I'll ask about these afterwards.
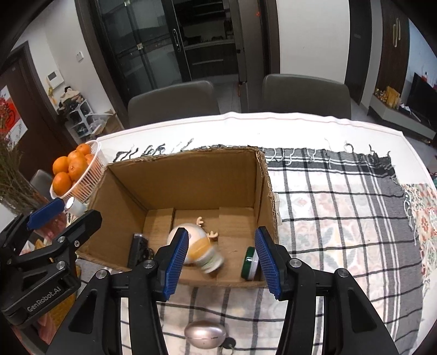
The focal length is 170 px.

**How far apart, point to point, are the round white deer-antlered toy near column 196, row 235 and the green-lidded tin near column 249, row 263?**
Estimated: 9.1 cm.

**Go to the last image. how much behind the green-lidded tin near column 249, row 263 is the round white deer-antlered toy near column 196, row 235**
That's about 4.0 cm.

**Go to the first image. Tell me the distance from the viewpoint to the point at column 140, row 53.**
The camera is 98.0 cm from the point at column 140, row 53.

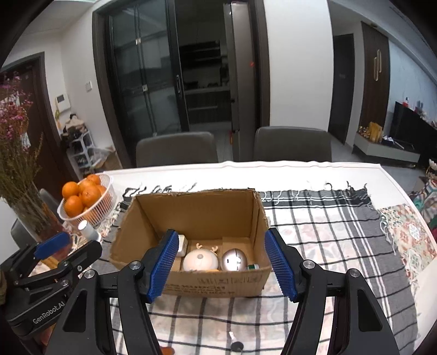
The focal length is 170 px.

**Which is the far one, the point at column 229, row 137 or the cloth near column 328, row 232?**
The point at column 229, row 137 lies farther out.

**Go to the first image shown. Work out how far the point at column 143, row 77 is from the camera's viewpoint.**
Around 119.2 cm.

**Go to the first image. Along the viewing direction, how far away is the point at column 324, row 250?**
About 24.2 cm from the camera.

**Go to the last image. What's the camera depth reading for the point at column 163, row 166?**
The camera is 68.6 cm from the point at column 163, row 166.

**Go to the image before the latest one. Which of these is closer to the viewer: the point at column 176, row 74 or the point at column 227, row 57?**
It's the point at column 176, row 74.

